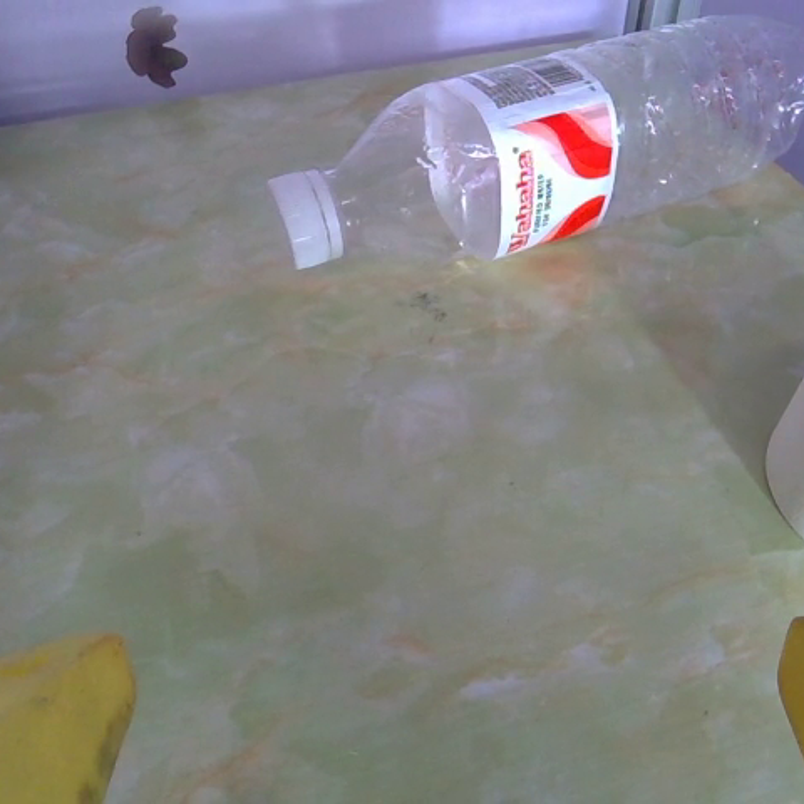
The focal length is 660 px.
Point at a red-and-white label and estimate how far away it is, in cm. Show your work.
Location: (546, 109)
Opposite edges: (522, 62), (568, 235)
Span in the image = √((568 - 522)² + (235 - 62)²) = 179 px
Actual span ≈ 6.5 cm
Distance = focal length · actual span / span in the image = 660 · 6.5 / 179 = 24.0 cm
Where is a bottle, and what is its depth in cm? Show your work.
Location: (491, 163)
Opposite edges: (527, 61), (570, 235)
Span in the image = √((570 - 527)² + (235 - 61)²) = 179 px
Actual span ≈ 6.5 cm
Distance = focal length · actual span / span in the image = 660 · 6.5 / 179 = 24.0 cm
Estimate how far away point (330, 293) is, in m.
0.252
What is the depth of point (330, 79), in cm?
38.5
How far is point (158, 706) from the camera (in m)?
0.153
